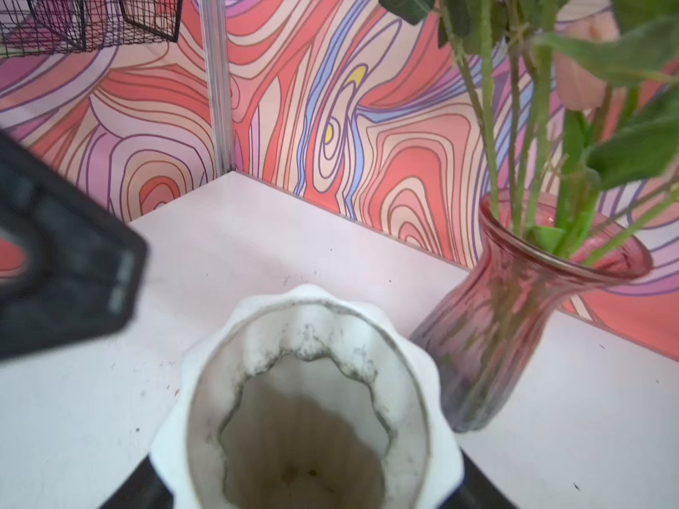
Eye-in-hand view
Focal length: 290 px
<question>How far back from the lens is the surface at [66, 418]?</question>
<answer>10 inches</answer>
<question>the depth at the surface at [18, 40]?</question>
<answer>12 inches</answer>
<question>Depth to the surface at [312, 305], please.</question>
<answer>4 inches</answer>
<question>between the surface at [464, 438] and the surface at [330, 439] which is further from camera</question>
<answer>The surface at [464, 438]</answer>
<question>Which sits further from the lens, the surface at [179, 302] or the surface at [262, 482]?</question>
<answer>The surface at [179, 302]</answer>
